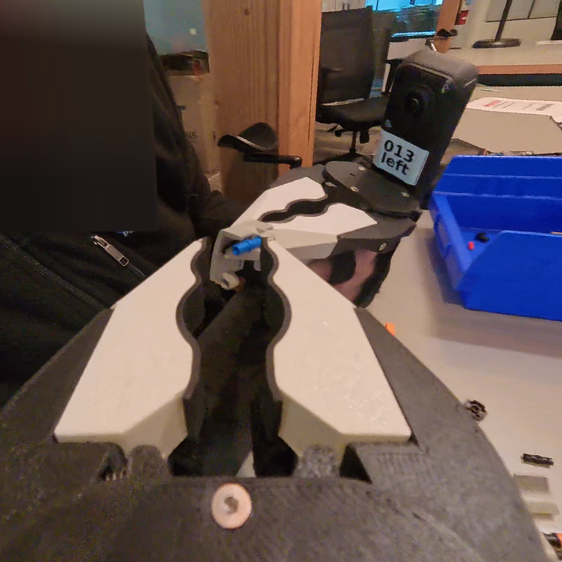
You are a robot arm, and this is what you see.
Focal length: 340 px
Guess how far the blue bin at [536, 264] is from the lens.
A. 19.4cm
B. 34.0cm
B
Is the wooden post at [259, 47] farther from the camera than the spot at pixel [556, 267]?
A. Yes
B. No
A
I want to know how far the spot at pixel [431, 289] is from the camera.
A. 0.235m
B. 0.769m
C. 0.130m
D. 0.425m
D
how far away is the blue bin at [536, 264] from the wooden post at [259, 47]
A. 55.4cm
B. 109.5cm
A
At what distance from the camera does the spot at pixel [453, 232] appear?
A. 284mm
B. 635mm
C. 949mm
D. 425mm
D
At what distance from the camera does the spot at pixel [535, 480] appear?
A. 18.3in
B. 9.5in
B
